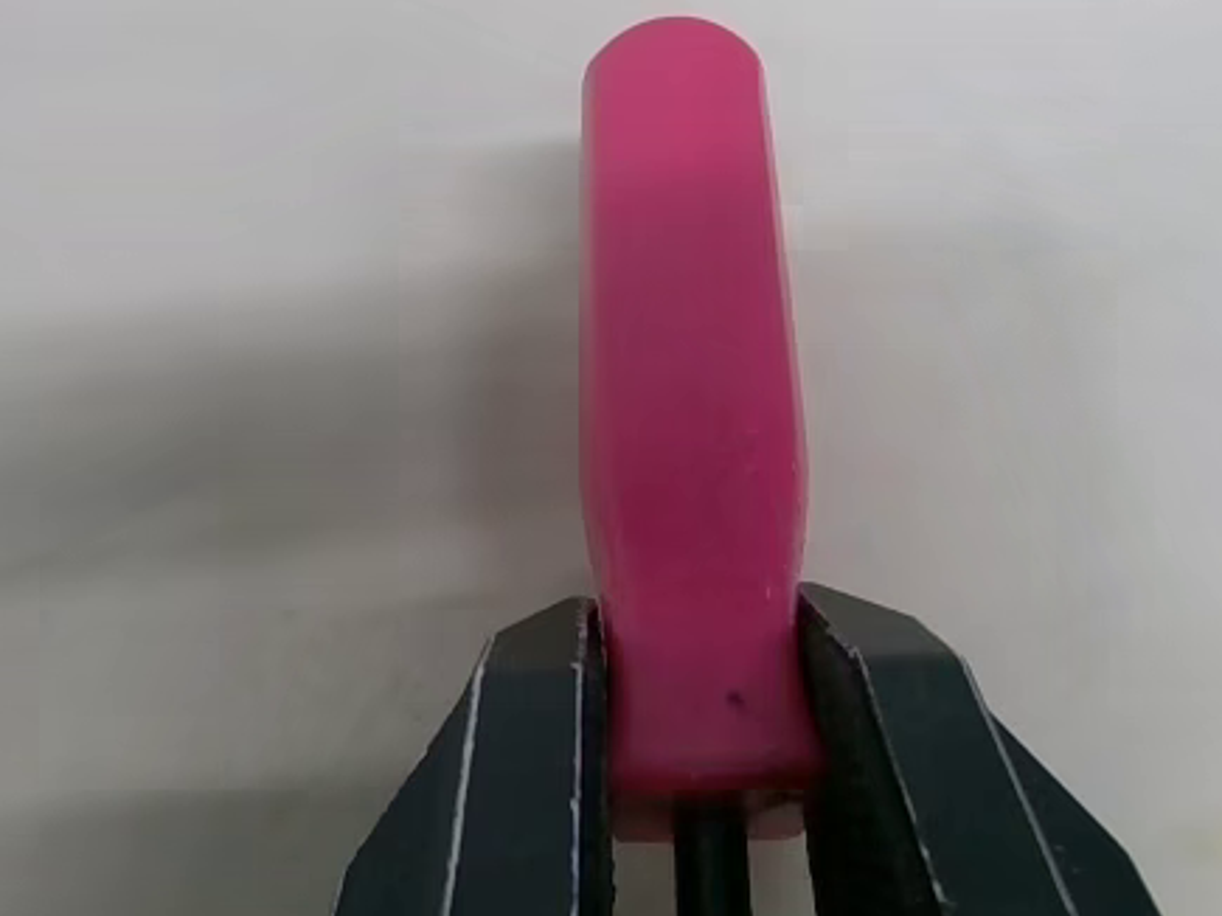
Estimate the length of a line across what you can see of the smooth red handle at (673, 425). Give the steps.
Physical span: about 1.9 cm
Endpoints: (585, 430), (798, 420)
Span in pixels = sqrt((798 - 585)^2 + (430 - 420)^2) = 213 px
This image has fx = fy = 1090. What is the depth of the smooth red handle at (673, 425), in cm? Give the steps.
Distance from the camera = focal length * physical span / span in pixels = 1090 * 1.9 / 213 = 9.7 cm
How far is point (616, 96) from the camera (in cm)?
10.6
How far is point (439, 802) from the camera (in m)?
0.066
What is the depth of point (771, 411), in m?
0.094
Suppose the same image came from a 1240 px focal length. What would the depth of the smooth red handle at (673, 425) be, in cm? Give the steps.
Distance from the camera = focal length * physical span / span in pixels = 1240 * 1.9 / 213 = 11.1 cm
